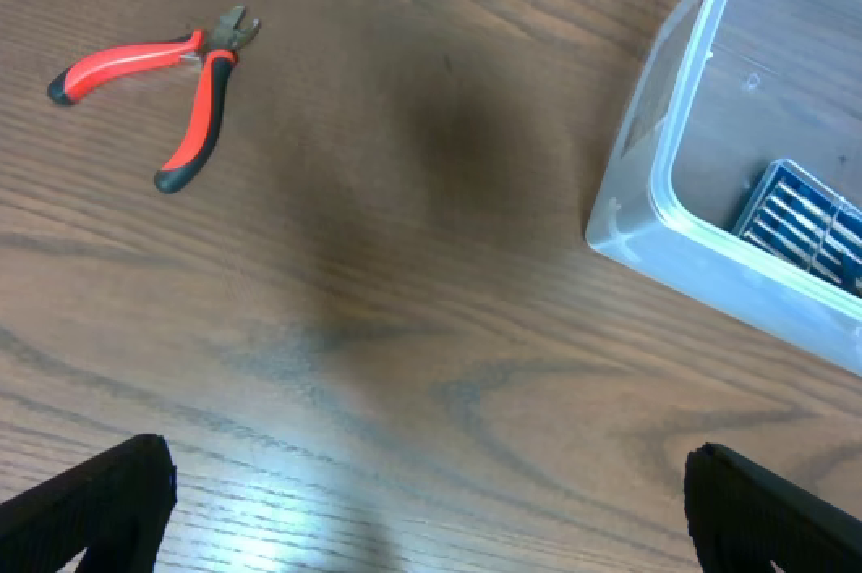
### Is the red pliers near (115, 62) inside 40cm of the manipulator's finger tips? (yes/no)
yes

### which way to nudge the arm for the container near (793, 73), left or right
right

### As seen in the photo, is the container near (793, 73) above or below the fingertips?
above

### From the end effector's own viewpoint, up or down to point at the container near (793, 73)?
up

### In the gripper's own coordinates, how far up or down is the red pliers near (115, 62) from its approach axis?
up by 5.6cm

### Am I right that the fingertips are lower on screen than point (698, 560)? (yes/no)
no

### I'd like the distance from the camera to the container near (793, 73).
about 33.4cm

